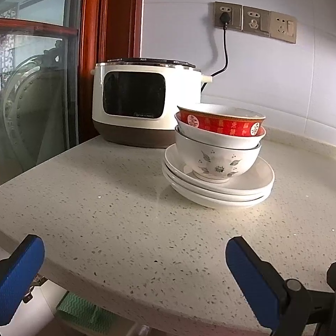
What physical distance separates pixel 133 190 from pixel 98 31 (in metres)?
0.540

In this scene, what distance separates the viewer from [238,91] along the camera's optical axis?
59.8cm

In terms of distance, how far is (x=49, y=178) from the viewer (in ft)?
0.830

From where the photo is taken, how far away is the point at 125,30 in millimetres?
555

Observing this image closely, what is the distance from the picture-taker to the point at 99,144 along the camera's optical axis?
0.401 m

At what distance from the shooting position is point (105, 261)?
0.493ft

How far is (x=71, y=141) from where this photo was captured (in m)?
0.595

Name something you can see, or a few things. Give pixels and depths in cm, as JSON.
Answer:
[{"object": "white rice cooker", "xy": [141, 103], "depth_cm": 35.9}, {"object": "speckled counter", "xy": [121, 230], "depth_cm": 18.5}]

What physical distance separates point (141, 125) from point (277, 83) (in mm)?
458

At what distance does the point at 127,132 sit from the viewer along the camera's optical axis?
380 mm

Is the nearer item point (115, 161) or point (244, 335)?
point (244, 335)

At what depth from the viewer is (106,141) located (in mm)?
420

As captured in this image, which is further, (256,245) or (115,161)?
(115,161)

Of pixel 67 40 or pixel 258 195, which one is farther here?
pixel 67 40

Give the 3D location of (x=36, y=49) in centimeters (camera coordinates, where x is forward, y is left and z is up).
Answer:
(38.1, 29.2, 27.8)

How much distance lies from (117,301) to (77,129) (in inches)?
21.52

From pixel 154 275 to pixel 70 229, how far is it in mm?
87

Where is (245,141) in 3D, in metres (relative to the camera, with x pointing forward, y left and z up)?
(0.208, -0.078, 0.026)
